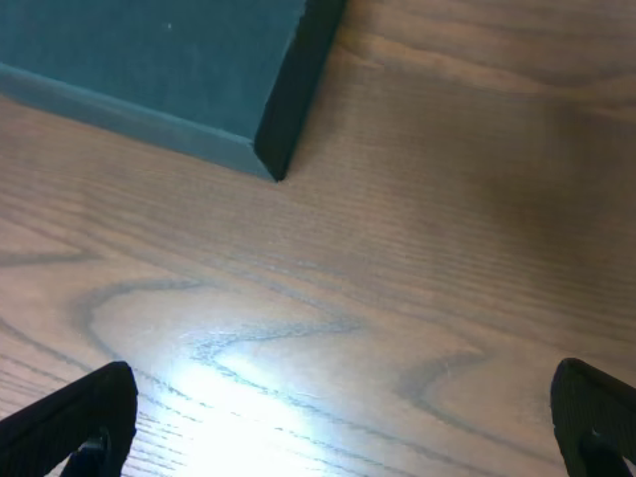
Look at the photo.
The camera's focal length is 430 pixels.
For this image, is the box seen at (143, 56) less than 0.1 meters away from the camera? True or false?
False.
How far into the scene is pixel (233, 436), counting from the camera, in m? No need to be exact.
About 0.29 meters.
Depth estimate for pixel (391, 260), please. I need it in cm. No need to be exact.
About 29 centimeters.
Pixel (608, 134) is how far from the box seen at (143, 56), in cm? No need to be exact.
About 30 centimeters.
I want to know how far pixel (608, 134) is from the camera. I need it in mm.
About 282 millimeters.
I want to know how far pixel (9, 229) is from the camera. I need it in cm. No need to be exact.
About 32 centimeters.
